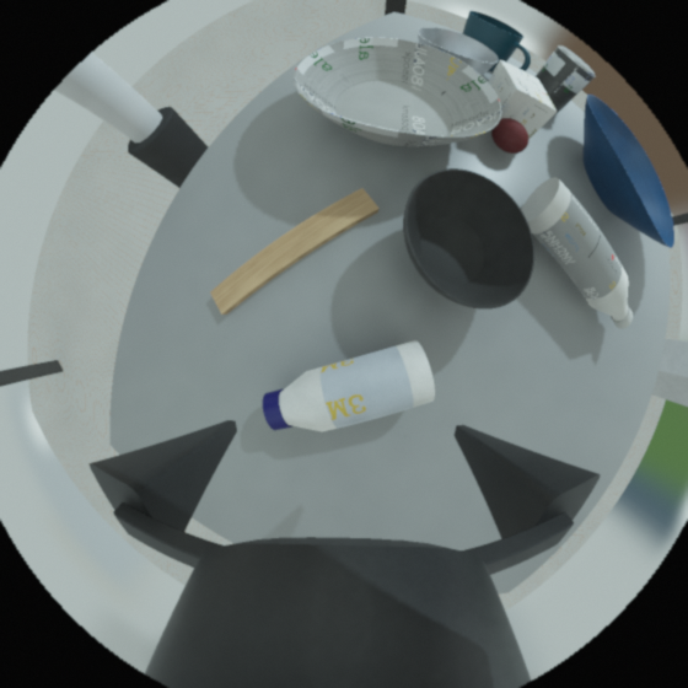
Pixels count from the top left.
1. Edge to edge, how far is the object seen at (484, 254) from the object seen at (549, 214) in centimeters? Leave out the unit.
2.7
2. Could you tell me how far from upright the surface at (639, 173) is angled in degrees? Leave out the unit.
35
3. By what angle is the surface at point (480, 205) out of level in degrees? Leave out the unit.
60
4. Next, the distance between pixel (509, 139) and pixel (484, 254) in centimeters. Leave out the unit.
13.9
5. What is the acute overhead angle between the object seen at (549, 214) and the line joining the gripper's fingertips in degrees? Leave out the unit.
32
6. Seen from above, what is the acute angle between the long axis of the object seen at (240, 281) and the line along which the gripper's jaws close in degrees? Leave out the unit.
34
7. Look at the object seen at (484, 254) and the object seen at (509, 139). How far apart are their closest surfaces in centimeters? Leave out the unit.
9.7
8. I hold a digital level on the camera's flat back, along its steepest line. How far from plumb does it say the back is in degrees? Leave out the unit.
84
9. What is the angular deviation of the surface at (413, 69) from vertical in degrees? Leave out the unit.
37
